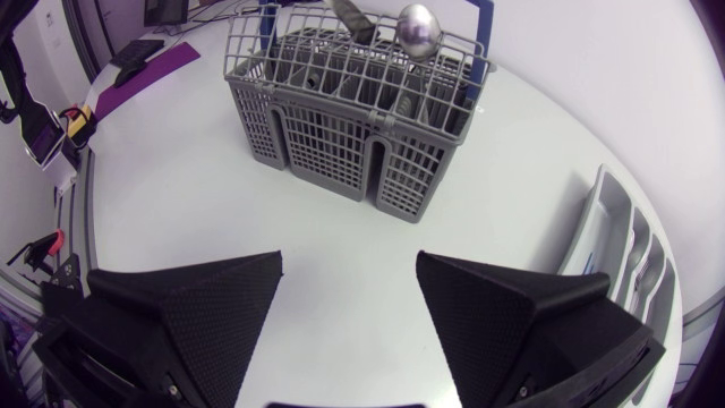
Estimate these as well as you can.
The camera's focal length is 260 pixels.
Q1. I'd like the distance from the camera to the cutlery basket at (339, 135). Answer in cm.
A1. 20.4cm

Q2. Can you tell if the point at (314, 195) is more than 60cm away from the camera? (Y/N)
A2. N

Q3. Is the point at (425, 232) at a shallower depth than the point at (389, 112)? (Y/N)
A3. N

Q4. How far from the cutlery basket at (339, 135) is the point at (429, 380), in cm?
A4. 22.1cm

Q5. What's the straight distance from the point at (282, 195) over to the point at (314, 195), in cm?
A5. 3.5cm

